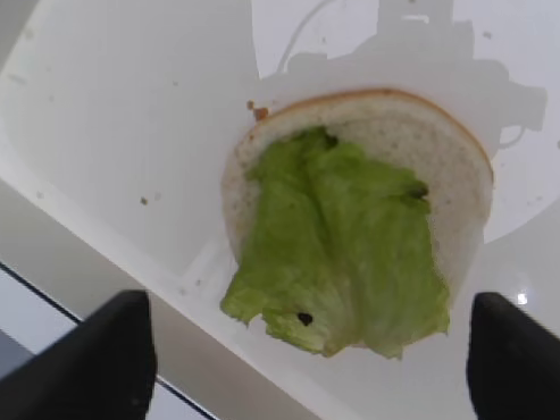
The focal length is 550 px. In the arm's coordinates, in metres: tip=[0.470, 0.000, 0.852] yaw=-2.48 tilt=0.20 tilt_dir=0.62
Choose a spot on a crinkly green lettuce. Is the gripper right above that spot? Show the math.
Crinkly green lettuce: pixel (339, 243)
Where the gripper would land: (343, 237)
Offset right in the picture ~ -0.001 m
Offset up in the picture ~ -0.003 m
Picture right, in the arm's axes = (cos(yaw), sin(yaw)) = (cos(-2.48), sin(-2.48)) = (-0.789, -0.614)
Picture up, in the arm's axes = (-sin(yaw), cos(yaw)) = (0.614, -0.789)
Move = offset right * picture right + offset up * picture up = -0.001 * (-0.789, -0.614) + (-0.003) * (0.614, -0.789) = (-0.001, 0.003) m
New position = tip + move = (0.470, 0.000) + (-0.001, 0.003) = (0.469, 0.003) m
Length of the move = sqrt((-0.001)**2 + 0.003**2) = 0.003 m
Lined up (within 0.02 m)? 0.003 < 0.02, so yes
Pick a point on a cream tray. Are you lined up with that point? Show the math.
Cream tray: pixel (117, 95)
Where the gripper would land: (343, 237)
Offset right in the picture ~ -0.082 m
Offset up in the picture ~ 0.032 m
Picture right, in the arm's axes = (cos(yaw), sin(yaw)) = (cos(-2.48), sin(-2.48)) = (-0.789, -0.614)
Picture up, in the arm's axes = (-sin(yaw), cos(yaw)) = (0.614, -0.789)
Move = offset right * picture right + offset up * picture up = -0.082 * (-0.789, -0.614) + 0.032 * (0.614, -0.789) = (0.084, 0.025) m
New position = tip + move = (0.470, 0.000) + (0.084, 0.025) = (0.554, 0.025) m
Length of the move = sqrt(0.084**2 + 0.025**2) = 0.088 m
Lined up (within 0.02 m)? 0.088 >= 0.02, so no
